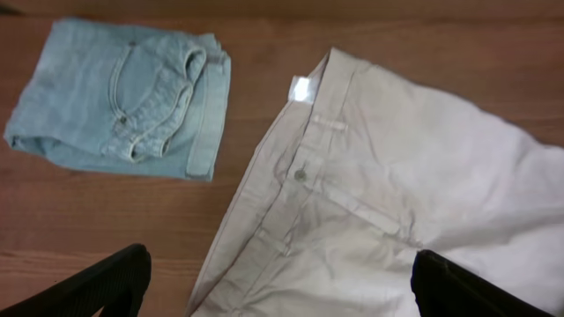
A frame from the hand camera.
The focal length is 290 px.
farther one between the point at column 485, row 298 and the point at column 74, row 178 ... the point at column 74, row 178
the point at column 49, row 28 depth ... 0.465 m
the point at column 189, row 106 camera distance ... 0.426 m
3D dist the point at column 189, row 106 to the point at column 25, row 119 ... 0.213 m
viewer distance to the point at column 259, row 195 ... 0.422 m
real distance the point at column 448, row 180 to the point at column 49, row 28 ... 0.673 m
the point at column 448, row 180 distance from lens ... 0.416 m
